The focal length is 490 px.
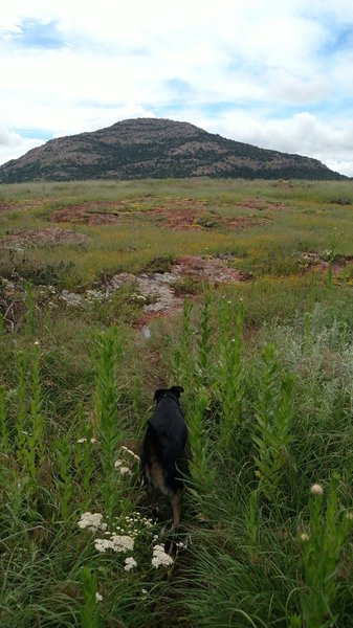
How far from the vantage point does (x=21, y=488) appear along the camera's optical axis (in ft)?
8.95

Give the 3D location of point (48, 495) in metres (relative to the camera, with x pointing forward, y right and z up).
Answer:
(2.95, -0.77, -1.09)

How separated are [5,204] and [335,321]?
2212cm

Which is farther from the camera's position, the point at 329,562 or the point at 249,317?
the point at 249,317

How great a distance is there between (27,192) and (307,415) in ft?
110

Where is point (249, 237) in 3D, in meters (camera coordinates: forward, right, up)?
(14.64, 2.19, 2.29)

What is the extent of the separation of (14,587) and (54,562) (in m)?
0.21

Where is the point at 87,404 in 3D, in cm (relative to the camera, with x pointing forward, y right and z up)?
(409, -74, -75)

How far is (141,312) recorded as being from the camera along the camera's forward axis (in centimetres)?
766

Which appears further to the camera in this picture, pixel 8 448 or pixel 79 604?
pixel 8 448

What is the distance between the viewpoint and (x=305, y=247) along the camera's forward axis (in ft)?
42.3

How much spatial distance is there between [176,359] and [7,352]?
1789 mm

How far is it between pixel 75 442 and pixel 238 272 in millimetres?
7696

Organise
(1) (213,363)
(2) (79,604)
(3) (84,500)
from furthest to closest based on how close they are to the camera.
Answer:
(1) (213,363)
(3) (84,500)
(2) (79,604)

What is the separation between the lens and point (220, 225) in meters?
17.7

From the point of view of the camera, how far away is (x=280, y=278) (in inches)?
376

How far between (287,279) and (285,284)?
0.78 meters

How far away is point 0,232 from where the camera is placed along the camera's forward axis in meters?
14.6

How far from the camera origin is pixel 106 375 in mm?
2512

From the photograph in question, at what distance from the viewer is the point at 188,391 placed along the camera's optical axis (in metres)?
3.93

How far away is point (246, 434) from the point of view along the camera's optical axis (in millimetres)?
3402

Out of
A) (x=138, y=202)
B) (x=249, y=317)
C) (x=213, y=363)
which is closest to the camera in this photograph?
(x=213, y=363)

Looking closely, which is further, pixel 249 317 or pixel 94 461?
pixel 249 317
